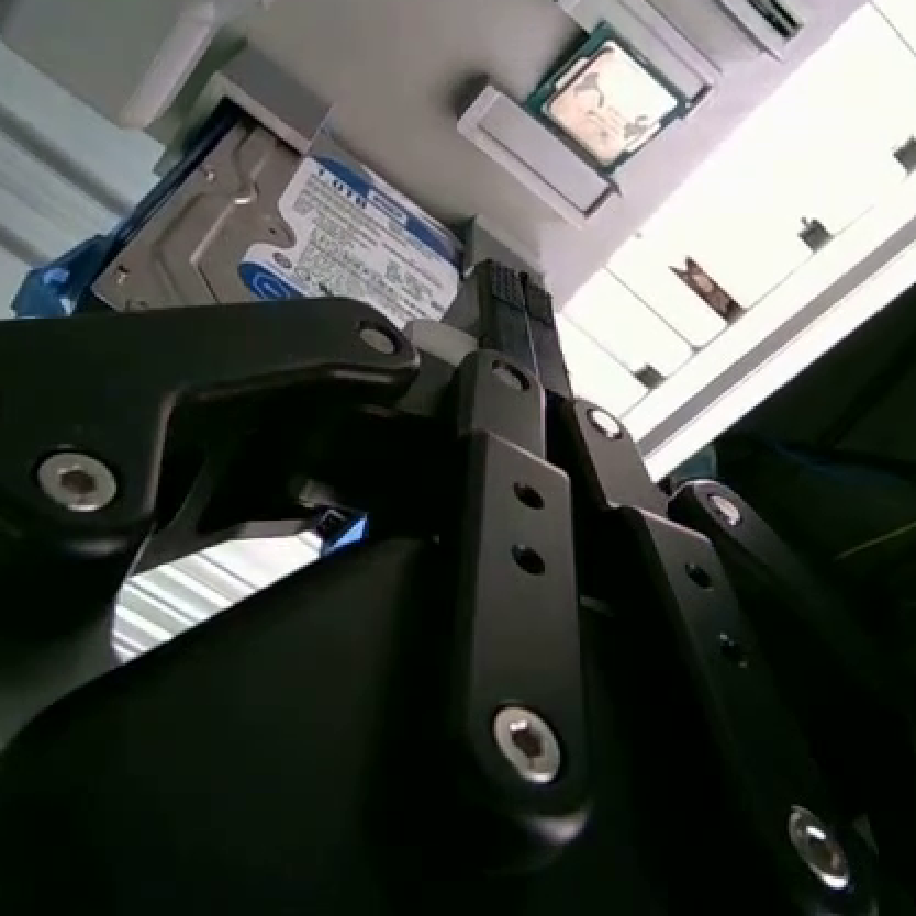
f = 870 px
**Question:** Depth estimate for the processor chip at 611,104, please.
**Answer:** ~27.3 centimeters

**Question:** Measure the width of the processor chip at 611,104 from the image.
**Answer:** ~3.5 centimeters

